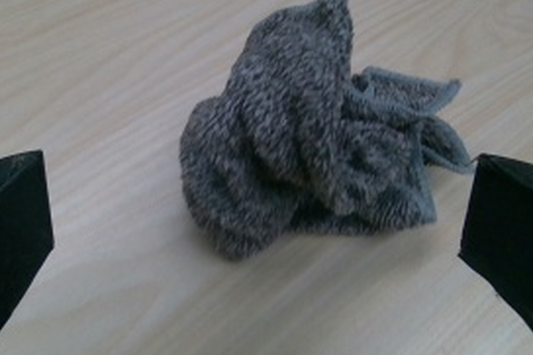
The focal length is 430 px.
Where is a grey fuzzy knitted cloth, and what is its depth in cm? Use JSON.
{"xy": [310, 146], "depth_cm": 14.4}
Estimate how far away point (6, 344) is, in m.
0.17
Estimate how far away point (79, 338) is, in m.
0.17
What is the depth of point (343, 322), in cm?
17.6
